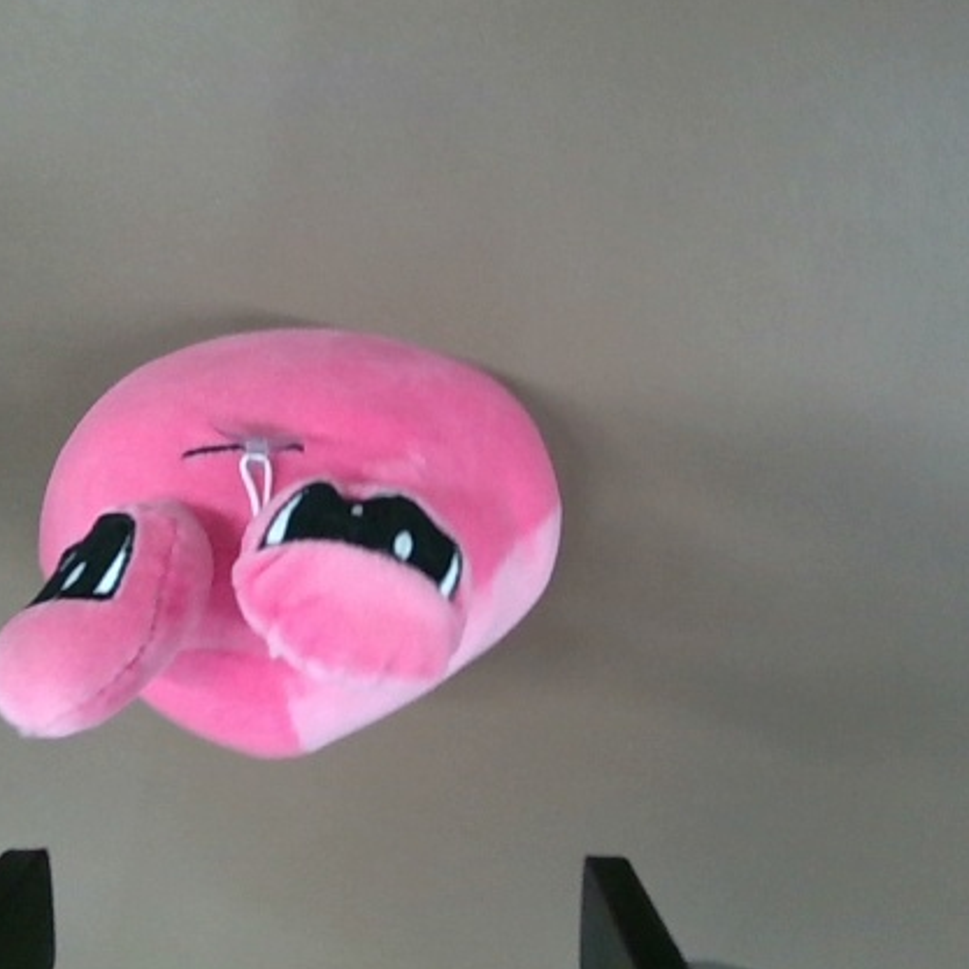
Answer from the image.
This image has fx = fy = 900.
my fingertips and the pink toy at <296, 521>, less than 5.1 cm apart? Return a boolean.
False
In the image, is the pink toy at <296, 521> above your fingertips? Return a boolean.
True
